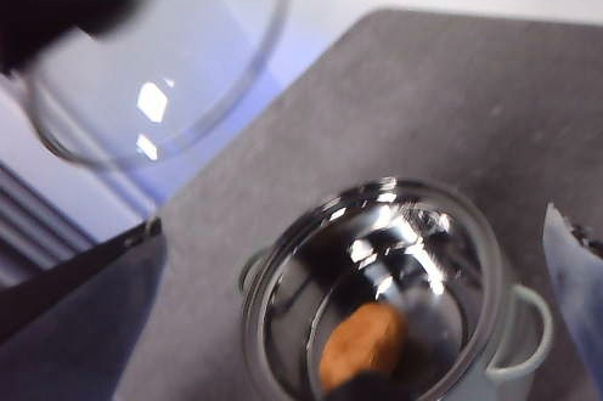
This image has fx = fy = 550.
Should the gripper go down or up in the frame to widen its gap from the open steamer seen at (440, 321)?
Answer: up
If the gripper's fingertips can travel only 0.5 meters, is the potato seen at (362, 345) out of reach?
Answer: no
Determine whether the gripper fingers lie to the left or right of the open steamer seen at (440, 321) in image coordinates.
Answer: left
